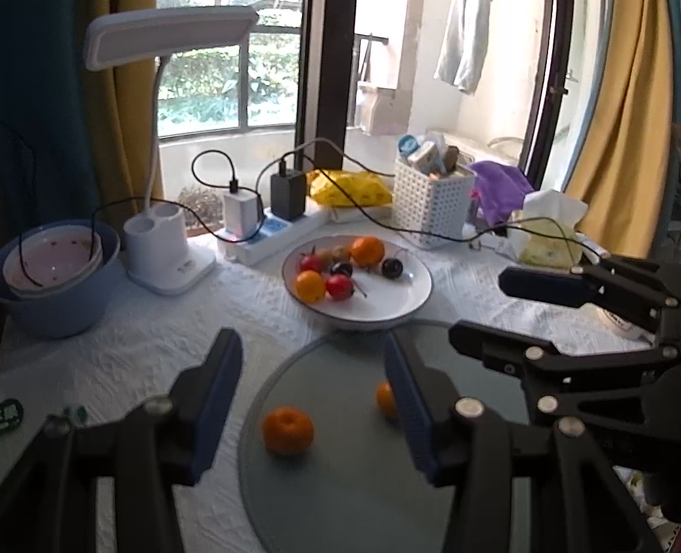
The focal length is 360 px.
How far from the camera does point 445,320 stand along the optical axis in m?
0.407

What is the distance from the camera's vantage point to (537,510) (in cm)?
6.4

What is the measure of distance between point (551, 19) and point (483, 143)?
147.8 cm

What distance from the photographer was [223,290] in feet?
1.357

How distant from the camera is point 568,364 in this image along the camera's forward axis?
0.117 metres

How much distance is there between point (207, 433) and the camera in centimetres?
8.0

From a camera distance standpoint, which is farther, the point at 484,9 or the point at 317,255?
the point at 484,9

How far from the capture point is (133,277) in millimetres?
393

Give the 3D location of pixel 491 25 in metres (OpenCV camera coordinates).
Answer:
(0.743, -1.143, 1.257)

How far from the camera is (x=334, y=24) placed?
465 millimetres

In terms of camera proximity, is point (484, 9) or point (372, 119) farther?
point (372, 119)

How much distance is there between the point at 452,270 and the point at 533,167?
814 mm

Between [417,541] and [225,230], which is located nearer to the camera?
[417,541]

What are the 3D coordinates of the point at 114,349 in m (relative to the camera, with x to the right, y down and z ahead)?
(-0.226, 0.079, 0.305)

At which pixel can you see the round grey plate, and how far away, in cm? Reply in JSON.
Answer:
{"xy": [347, 525], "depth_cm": 21.1}

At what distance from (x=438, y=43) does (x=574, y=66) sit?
102.9cm

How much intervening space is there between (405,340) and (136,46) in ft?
0.851

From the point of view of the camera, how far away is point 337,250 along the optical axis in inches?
18.27
